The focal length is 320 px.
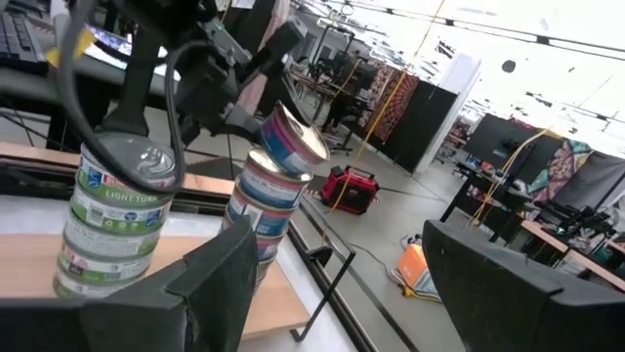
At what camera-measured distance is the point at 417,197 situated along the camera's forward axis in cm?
481.6

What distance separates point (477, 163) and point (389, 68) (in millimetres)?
2796

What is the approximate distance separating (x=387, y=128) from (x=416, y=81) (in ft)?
3.205

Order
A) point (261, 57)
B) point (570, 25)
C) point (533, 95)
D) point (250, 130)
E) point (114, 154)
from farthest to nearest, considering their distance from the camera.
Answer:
point (533, 95) → point (570, 25) → point (250, 130) → point (261, 57) → point (114, 154)

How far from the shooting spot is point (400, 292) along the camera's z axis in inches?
91.51

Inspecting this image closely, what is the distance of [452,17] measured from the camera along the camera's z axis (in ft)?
14.253

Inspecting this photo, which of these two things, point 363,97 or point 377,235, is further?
point 363,97

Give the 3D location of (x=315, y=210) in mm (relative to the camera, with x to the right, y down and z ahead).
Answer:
(-14, 274, 2640)

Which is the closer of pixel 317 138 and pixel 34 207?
pixel 317 138

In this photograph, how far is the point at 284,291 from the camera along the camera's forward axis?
1.649 feet

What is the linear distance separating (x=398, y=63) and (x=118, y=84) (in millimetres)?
5029

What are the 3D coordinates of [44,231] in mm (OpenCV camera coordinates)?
(-407, 79, 462)

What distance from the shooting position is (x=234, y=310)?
0.080 m

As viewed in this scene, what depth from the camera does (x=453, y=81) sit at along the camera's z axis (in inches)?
208.85

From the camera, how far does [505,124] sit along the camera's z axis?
2.765 meters

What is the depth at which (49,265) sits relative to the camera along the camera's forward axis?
370 mm

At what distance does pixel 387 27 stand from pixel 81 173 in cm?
558.3

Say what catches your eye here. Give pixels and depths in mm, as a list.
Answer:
- salmon tin [292,139]: 351 mm
